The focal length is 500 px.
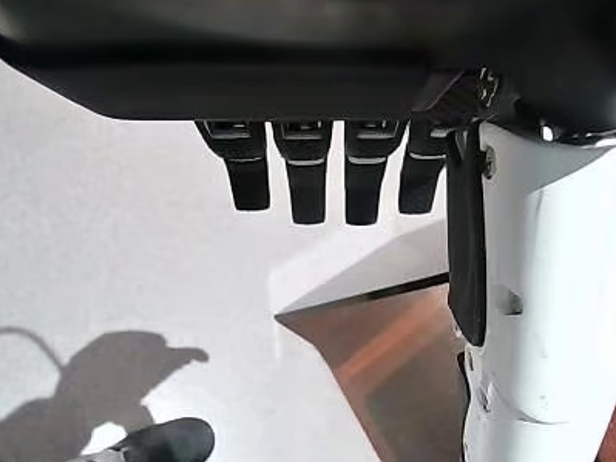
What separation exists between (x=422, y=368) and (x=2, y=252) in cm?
55.9

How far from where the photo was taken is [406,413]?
686mm

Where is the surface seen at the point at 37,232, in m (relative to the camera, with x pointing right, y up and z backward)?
(-0.311, -0.003, -0.601)

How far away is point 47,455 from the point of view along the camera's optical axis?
1.712 ft

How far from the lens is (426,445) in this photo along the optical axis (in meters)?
0.68

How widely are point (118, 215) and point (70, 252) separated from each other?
0.07m

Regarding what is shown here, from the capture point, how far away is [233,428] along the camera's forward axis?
59.6 centimetres

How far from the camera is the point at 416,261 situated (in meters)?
0.81

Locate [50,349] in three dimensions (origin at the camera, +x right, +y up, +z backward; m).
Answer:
(-0.280, -0.130, -0.560)

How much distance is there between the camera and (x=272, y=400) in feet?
2.05

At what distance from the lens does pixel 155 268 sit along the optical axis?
2.090 ft

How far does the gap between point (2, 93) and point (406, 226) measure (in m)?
0.59

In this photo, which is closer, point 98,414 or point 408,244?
point 98,414

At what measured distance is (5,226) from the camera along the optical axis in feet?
1.94

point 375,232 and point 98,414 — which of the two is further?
point 375,232

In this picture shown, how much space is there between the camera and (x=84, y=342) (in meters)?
0.57

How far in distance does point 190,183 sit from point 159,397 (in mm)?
285

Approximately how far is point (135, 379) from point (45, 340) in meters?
0.10

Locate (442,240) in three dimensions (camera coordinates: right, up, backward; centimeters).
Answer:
(23.1, -1.6, -84.3)

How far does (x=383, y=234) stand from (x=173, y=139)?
0.35m
